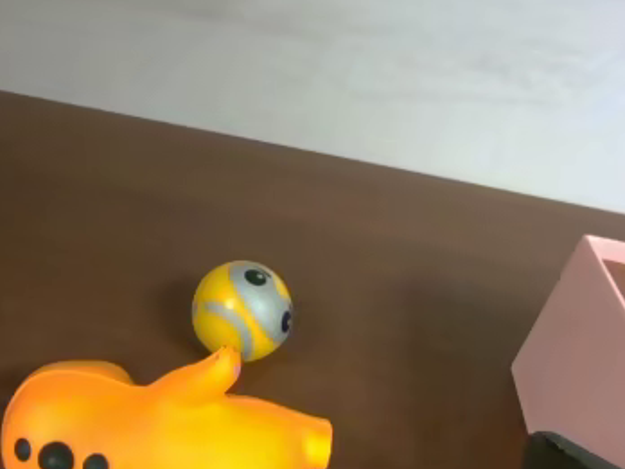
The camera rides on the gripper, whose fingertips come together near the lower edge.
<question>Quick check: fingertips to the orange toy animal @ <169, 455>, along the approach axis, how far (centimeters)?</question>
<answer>The approach-axis offset between the TCP and the orange toy animal @ <169, 455> is 9.0cm.</answer>
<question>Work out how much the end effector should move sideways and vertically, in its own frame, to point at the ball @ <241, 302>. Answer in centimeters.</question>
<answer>In gripper coordinates, pointing the fingers straight at the ball @ <241, 302> calls for a shift of 0.3cm left and 8.3cm down.</answer>
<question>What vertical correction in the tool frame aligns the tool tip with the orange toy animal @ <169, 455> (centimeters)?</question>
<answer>The up/down offset of the orange toy animal @ <169, 455> from the tool axis, in the gripper frame, is 8.7cm down.</answer>
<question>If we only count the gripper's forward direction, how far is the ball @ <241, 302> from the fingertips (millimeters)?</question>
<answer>The axial distance from the jaws to the ball @ <241, 302> is 195mm.</answer>
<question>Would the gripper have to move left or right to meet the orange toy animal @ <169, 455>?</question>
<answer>With respect to the fingers, the orange toy animal @ <169, 455> is located on the left.</answer>
